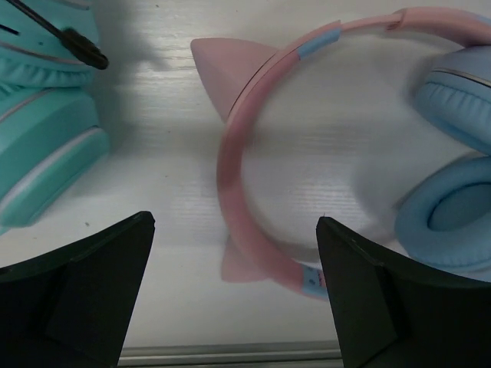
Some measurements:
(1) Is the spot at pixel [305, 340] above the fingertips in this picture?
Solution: no
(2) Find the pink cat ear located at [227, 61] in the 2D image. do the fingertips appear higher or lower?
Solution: lower
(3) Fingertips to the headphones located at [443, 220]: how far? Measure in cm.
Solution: 13.4
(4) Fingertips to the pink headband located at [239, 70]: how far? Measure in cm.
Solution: 9.3
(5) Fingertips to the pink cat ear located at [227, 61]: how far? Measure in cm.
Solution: 9.6
